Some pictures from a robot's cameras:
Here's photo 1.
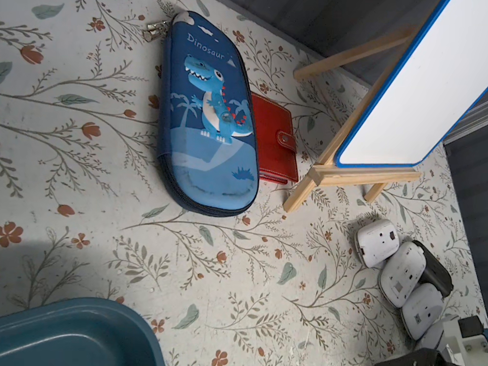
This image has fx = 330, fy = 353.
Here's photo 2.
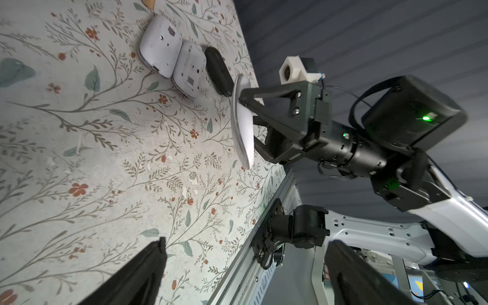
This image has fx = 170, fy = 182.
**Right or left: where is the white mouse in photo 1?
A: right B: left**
A

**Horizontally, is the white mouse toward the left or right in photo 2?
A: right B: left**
B

